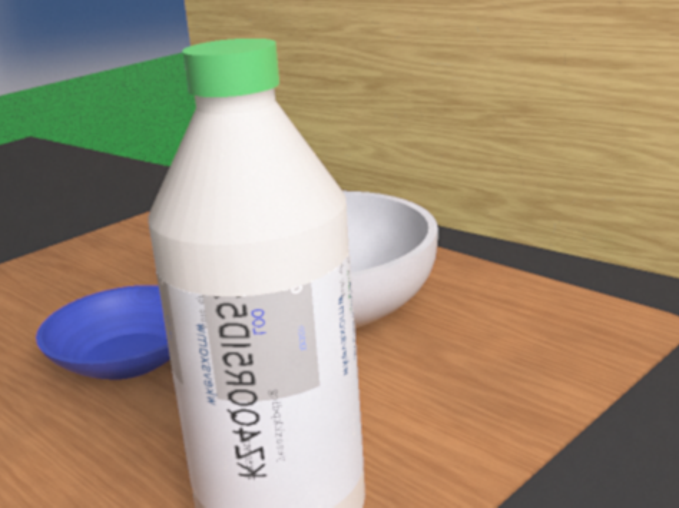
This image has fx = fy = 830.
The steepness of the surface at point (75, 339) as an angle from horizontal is 41 degrees.
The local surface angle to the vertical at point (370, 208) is 4 degrees.
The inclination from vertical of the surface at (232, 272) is 0 degrees.
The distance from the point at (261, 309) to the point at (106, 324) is 9.0in.
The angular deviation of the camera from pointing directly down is 67 degrees.
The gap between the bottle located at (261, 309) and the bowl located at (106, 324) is 2.7in.
